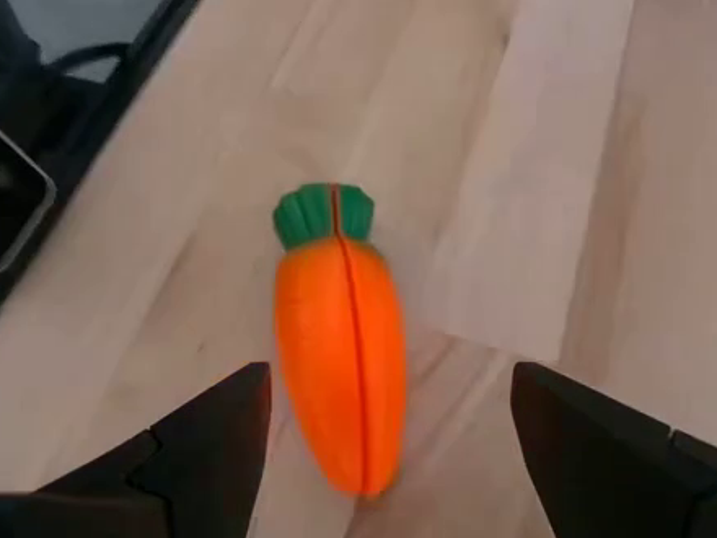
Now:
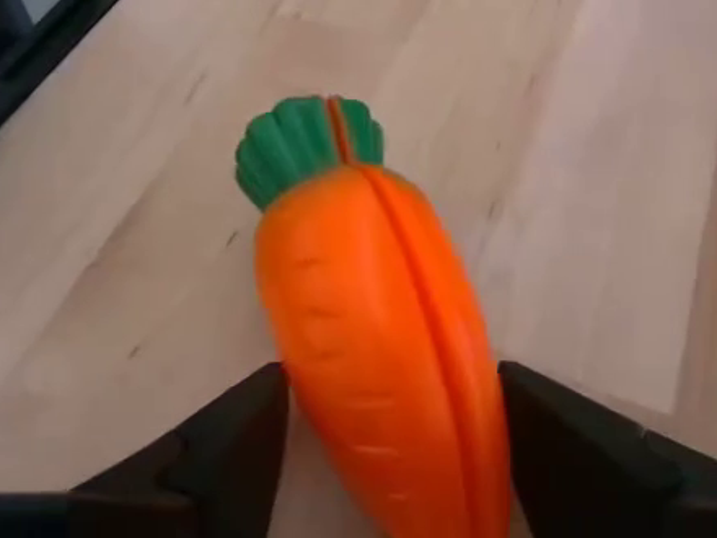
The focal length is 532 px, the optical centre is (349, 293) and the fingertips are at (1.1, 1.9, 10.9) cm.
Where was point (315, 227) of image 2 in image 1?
[306, 278]
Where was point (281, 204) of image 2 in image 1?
[292, 255]
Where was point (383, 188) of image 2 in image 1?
[350, 258]
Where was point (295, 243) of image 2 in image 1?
[295, 286]
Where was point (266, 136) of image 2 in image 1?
[291, 208]
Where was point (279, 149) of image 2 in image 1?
[298, 218]
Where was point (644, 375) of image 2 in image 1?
[537, 339]
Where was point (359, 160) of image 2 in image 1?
[343, 233]
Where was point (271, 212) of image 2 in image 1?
[289, 255]
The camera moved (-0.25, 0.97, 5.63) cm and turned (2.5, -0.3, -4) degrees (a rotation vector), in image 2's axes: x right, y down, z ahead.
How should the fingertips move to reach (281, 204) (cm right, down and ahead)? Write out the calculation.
Match in image 1: (292, 255)
Lens distortion: small
Without the rotation = (292, 255) rotated by (-2.5, 0.3, 4) degrees = (297, 274)
Shift in y = 274 - 204 = 70 px
Pixels from centre = 274 - 293 = -19 px
Depth = (focal length * move down - pixels from centre * move ahead) / shift = (532 * 0.97 - (-19) * 5.63) / 70 = (516.04 - (-106.97)) / 70 = 623.01 / 70 = 8.9 cm
Right of the camera = (x - centre x) * depth / focal length = (281 - 349) * 8.9 / 532 = -1.1 cm
Down from the camera = (y - centre y) * depth / focal length = (204 - 293) * 8.9 / 532 = -1.5 cm
Offset = (right, down, depth) - fingertips = (-1.1, -1.5, 8.9) - (1.1, 1.9, 10.9) = (-2.2, -3.4, -2.0) cm
Between the fingers? no
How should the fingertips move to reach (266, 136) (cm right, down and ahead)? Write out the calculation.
Match in image 1: (291, 208)
Lens distortion: small
Without the rotation = (291, 208) rotated by (-2.5, 0.3, 4) degrees = (299, 228)
Shift in y = 228 - 136 = 92 px
Pixels from centre = 228 - 293 = -65 px
Depth = (focal length * move down - pixels from centre * move ahead) / shift = (532 * 0.97 - (-65) * 5.63) / 92 = (516.04 - (-365.95)) / 92 = 881.99 / 92 = 9.6 cm
Right of the camera = (x - centre x) * depth / focal length = (266 - 349) * 9.6 / 532 = -1.5 cm
Down from the camera = (y - centre y) * depth / focal length = (136 - 293) * 9.6 / 532 = -2.8 cm
Offset = (right, down, depth) - fingertips = (-1.5, -2.8, 9.6) - (1.1, 1.9, 10.9) = (-2.6, -4.7, -1.3) cm
Between the fingers? no
